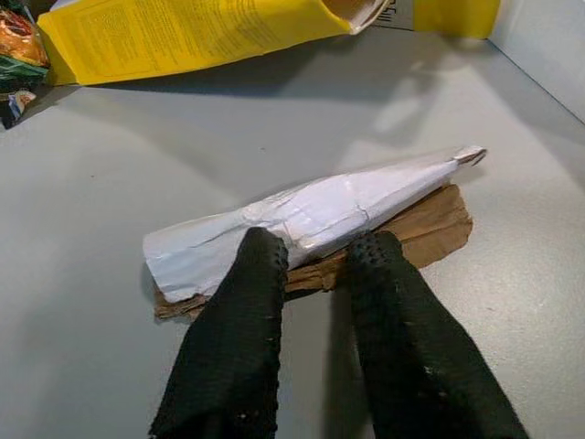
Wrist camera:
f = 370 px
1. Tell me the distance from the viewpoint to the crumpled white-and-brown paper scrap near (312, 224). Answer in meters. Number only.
0.108
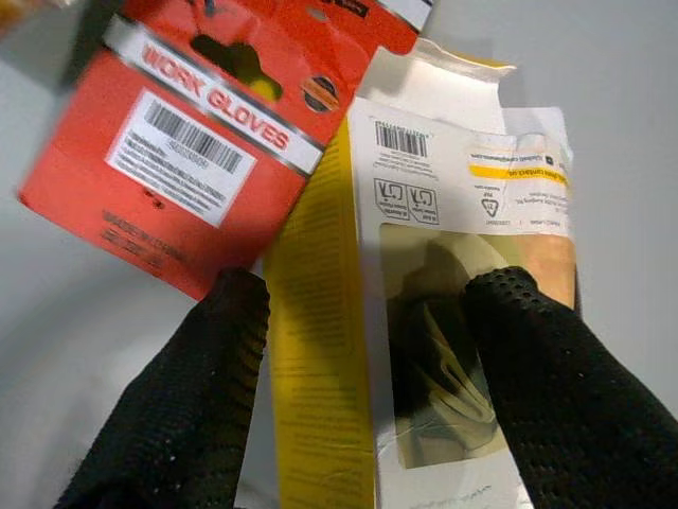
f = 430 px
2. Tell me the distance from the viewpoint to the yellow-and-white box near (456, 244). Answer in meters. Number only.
0.109
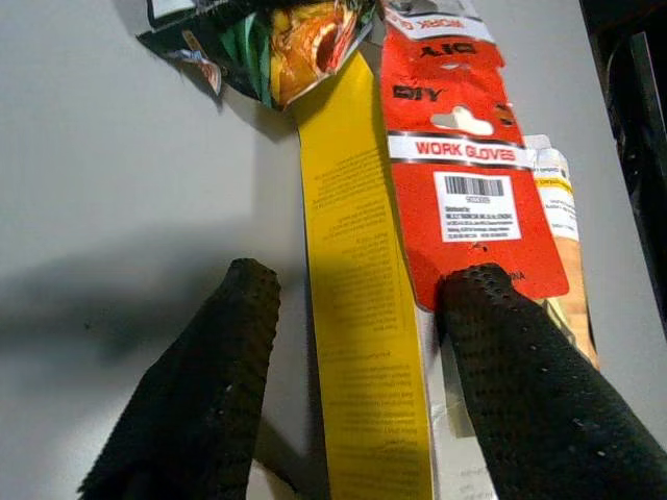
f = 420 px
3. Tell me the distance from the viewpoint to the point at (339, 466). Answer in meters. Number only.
0.111
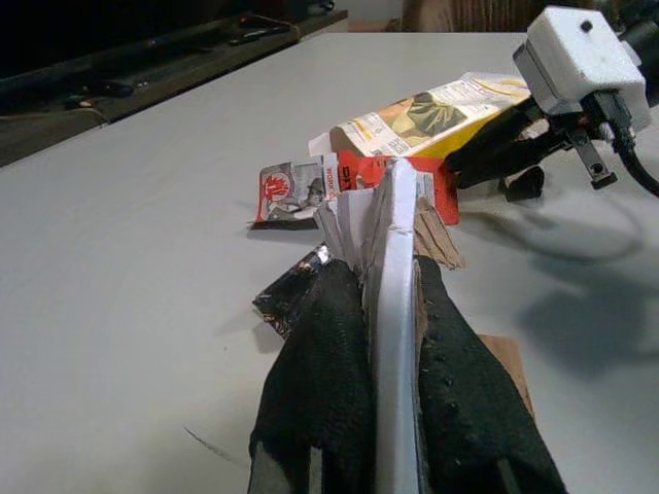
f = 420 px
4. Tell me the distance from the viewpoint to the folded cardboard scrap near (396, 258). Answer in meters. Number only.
0.080
